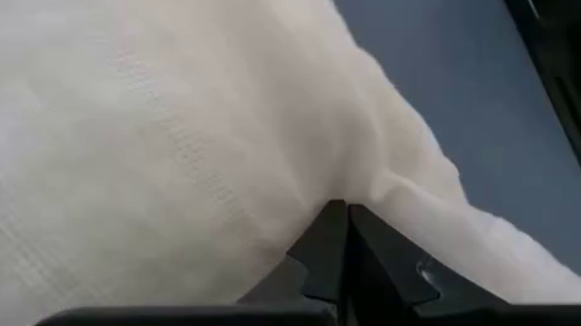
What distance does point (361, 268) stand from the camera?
86 mm

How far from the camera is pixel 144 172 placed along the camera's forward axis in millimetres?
95

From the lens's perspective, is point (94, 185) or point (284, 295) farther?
point (94, 185)

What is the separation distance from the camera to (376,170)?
0.109 metres

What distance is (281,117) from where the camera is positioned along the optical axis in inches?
4.24

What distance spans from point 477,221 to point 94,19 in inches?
4.40

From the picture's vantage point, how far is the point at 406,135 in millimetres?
111

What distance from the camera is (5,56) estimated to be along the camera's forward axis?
0.091 metres

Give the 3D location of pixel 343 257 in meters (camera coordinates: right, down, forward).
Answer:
(0.010, 0.018, 0.076)

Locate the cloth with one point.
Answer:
(154, 114)

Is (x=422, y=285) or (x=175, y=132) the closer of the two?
(x=422, y=285)

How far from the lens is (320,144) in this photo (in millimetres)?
108

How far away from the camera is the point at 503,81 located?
0.123 meters

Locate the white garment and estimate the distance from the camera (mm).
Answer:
(335, 189), 109 mm

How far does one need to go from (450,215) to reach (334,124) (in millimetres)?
40

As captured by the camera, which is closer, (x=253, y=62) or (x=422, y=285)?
(x=422, y=285)

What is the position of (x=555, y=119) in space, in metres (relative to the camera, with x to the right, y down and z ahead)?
(0.089, -0.015, 0.129)

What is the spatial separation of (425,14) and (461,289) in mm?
85

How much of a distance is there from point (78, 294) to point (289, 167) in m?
0.056
